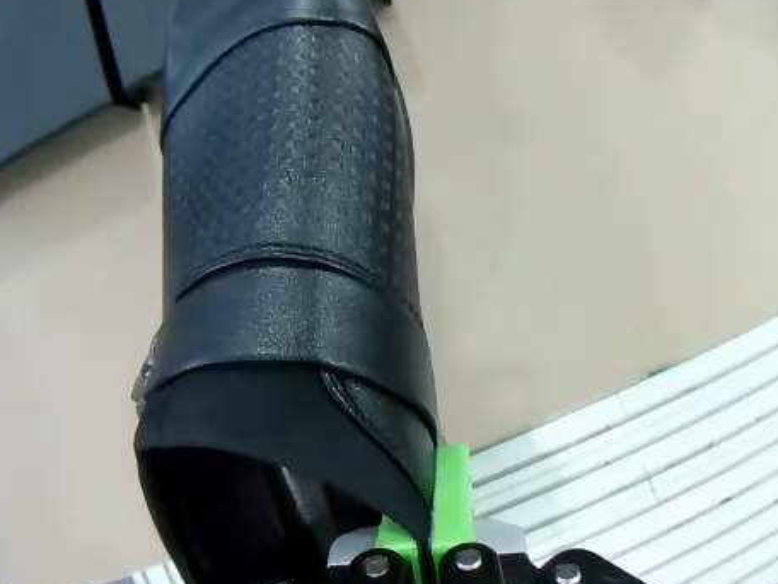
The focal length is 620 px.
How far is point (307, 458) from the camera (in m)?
0.110
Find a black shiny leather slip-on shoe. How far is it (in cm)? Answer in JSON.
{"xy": [287, 429], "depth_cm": 11.1}
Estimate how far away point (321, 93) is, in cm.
14.6
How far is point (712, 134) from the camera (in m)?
0.453
